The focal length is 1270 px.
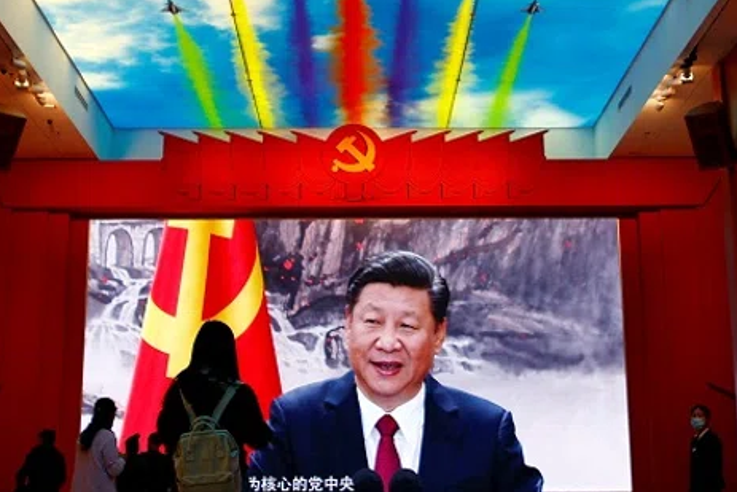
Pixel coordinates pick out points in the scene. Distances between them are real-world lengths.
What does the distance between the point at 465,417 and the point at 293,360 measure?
2.16 m

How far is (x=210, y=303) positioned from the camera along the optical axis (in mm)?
15633

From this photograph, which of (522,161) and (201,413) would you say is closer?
(201,413)

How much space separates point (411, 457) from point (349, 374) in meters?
1.24

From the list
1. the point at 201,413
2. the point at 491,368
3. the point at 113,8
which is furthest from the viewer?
the point at 491,368

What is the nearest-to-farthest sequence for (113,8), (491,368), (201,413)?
(201,413)
(113,8)
(491,368)

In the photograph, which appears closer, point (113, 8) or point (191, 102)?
point (113, 8)

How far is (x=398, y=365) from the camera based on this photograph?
50.1 ft

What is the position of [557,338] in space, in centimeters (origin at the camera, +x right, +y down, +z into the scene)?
(229, 111, 1551)

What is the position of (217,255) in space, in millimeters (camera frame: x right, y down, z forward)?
(-1871, 113, 15822)

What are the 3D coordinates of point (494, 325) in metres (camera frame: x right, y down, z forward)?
(1.52, 0.96, 15.49)

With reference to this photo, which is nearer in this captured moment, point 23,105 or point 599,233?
point 23,105

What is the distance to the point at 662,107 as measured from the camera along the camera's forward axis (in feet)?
44.2

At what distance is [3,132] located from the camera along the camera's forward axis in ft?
40.3

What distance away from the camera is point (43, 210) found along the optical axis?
15.3 metres

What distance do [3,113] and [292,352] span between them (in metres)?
4.81

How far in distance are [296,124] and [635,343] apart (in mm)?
5047

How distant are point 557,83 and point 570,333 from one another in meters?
3.03

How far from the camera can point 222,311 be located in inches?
614

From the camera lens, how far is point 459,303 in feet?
51.0

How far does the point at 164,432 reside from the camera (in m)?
5.10

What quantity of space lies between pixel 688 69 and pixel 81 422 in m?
8.21

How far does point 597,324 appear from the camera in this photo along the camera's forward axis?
1555 centimetres
